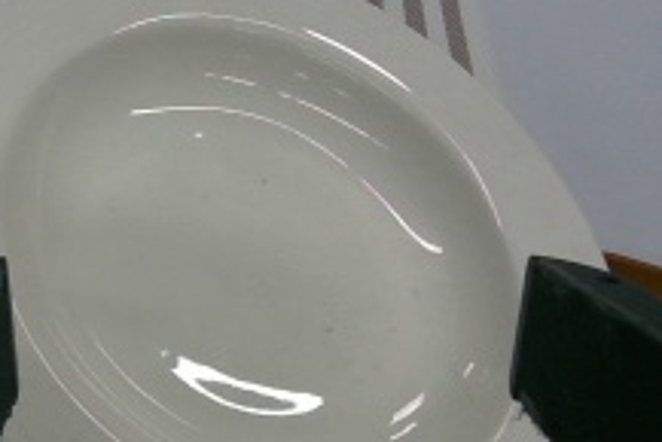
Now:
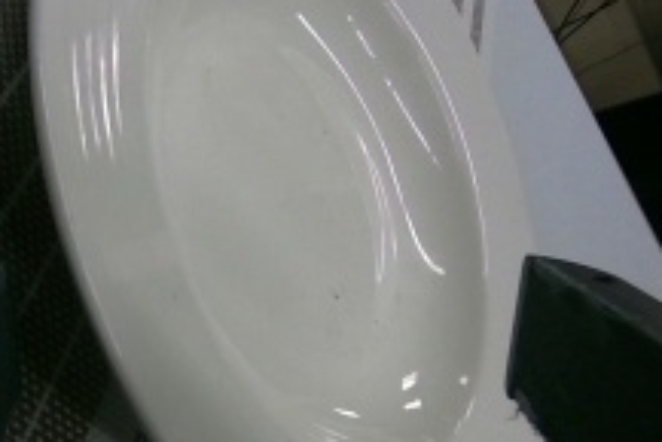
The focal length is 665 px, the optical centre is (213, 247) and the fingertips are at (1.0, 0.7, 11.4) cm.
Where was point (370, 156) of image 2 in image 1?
[327, 171]
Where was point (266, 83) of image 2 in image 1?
[181, 174]
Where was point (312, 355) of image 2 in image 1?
[322, 395]
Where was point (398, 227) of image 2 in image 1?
[387, 224]
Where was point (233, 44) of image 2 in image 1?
[129, 160]
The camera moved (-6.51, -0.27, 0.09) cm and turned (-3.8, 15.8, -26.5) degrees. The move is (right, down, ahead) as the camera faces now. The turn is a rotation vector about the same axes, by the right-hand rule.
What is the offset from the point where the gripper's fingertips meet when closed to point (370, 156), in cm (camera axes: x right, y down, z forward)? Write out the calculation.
Same point in image 1: (327, 171)
Lens distortion: small
Corrected for the turn = (327, 171) rotated by (3.8, -15.8, 26.5) degrees = (181, 146)
Parallax in x = 181 - 370 = -189 px
Pixels from centre = 181 - 213 = -32 px
Depth = (focal length * move right - pixels from centre * move ahead) / parallax = (665 * (-6.51) - (-32) * 0.09) / (-189) = (-4329.15 - (-2.88)) / (-189) = -4326.27 / (-189) = 22.9 cm
Right of the camera = (x - centre x) * depth / focal length = (370 - 213) * 22.9 / 665 = 5.4 cm
Down from the camera = (y - centre y) * depth / focal length = (156 - 247) * 22.9 / 665 = -3.1 cm
Offset = (right, down, depth) - fingertips = (5.4, -3.1, 22.9) - (1.0, 0.7, 11.4) = (4.4, -3.8, 11.5) cm
Between the fingers? no
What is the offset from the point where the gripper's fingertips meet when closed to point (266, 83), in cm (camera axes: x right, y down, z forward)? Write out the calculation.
Same point in image 1: (181, 174)
Lens distortion: small
Corrected for the turn = (181, 174) rotated by (3.8, -15.8, 26.5) degrees = (45, 76)
Parallax in x = 45 - 266 = -221 px
Pixels from centre = 45 - 213 = -168 px
Depth = (focal length * move right - pixels from centre * move ahead) / parallax = (665 * (-6.51) - (-168) * 0.09) / (-221) = (-4329.15 - (-15.12)) / (-221) = -4314.03 / (-221) = 19.5 cm
Right of the camera = (x - centre x) * depth / focal length = (266 - 213) * 19.5 / 665 = 1.6 cm
Down from the camera = (y - centre y) * depth / focal length = (83 - 247) * 19.5 / 665 = -4.8 cm
Offset = (right, down, depth) - fingertips = (1.6, -4.8, 19.5) - (1.0, 0.7, 11.4) = (0.6, -5.5, 8.1) cm
Between the fingers? no
